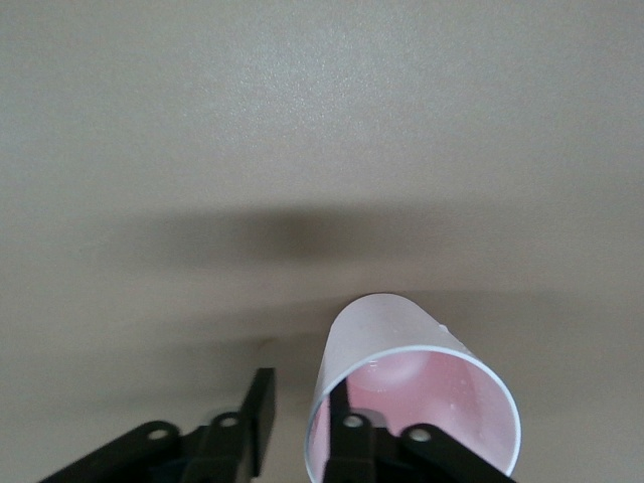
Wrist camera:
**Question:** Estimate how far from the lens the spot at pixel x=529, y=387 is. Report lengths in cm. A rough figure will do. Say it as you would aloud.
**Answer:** Twenty-two centimetres.

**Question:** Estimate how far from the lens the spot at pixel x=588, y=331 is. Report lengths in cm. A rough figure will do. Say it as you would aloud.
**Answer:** Twenty-one centimetres.

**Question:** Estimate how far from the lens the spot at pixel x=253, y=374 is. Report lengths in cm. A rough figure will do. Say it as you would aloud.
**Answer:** Twenty-two centimetres.

